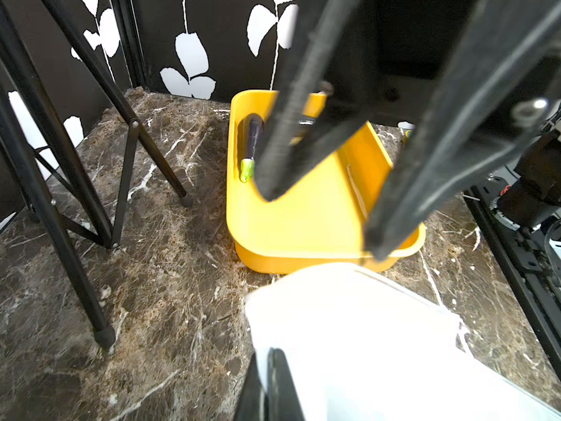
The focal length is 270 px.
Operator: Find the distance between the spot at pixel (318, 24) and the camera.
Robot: 7.5 centimetres.
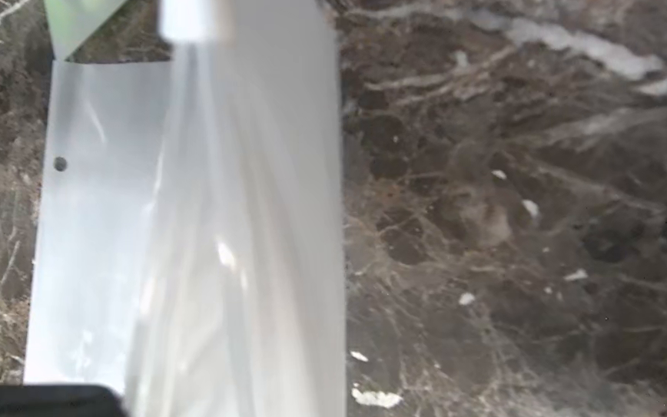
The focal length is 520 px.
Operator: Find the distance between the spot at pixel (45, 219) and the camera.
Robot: 31.1 centimetres.
